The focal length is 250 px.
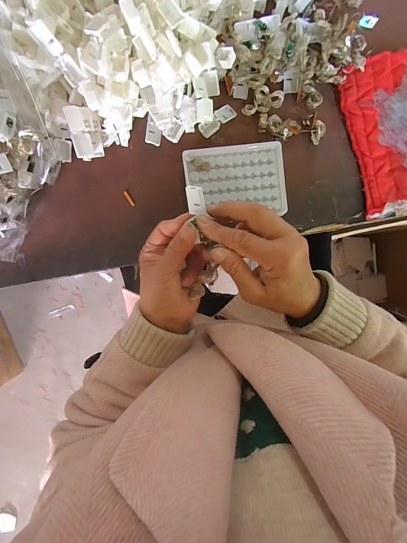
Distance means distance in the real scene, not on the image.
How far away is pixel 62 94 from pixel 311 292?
1.238 feet

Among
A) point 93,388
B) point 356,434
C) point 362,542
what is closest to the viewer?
point 362,542

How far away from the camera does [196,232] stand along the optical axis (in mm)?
240

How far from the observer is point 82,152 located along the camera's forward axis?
0.314 meters

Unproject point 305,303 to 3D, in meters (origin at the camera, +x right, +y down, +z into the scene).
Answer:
(0.100, 0.031, 0.250)

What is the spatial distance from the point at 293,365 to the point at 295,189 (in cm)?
25.4

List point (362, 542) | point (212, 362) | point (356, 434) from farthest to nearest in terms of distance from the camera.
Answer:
point (212, 362) → point (356, 434) → point (362, 542)

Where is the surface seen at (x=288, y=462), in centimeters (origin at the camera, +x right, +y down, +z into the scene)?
(5.9, 13.3, 17.6)

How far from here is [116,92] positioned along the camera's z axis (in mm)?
295

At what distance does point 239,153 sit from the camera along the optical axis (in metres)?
0.336

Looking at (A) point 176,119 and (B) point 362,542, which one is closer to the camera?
(B) point 362,542

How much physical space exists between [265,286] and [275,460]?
13.2cm

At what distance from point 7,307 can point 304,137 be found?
3.927 feet

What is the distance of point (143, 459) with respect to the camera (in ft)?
0.638

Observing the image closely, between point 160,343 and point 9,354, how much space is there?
3.439ft

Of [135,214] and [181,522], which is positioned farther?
[135,214]

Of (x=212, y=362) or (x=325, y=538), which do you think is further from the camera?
(x=212, y=362)

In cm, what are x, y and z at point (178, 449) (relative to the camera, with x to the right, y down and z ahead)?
(-1.9, 13.2, 18.9)

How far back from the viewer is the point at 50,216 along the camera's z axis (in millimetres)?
341

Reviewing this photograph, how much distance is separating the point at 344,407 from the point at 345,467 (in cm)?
3.8

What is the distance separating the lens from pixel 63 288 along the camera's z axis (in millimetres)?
1054

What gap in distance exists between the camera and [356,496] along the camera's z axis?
0.451 feet

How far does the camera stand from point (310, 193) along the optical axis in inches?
14.30
